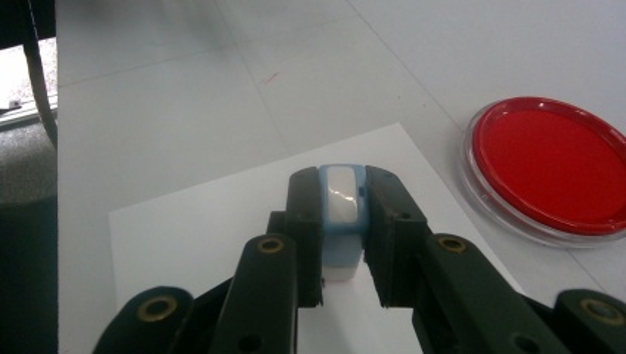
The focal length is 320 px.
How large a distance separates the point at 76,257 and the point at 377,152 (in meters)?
0.142

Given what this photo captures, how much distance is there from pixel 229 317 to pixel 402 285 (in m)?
0.044

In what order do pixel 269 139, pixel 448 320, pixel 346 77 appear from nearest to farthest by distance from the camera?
pixel 448 320 < pixel 269 139 < pixel 346 77

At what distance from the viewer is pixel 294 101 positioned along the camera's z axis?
18.3 cm

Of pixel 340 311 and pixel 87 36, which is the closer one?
pixel 340 311

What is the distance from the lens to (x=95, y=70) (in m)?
0.193

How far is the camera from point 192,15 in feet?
0.740

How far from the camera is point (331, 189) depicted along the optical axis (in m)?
0.093

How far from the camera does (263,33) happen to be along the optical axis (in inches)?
8.53

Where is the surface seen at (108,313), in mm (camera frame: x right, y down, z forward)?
(-77, 52, 120)

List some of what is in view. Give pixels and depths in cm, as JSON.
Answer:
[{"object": "ink dish", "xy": [551, 165], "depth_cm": 14.6}, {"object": "white paper sheet", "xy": [214, 221], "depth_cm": 14.2}]

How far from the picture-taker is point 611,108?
0.185m

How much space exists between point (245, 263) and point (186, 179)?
10.1 cm

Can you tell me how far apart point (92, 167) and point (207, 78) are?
79 millimetres

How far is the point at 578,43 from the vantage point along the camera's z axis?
21.7 cm

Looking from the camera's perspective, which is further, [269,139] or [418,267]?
[269,139]

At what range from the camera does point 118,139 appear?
0.542ft

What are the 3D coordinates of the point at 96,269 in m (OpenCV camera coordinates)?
(-0.087, 0.038, 0.129)
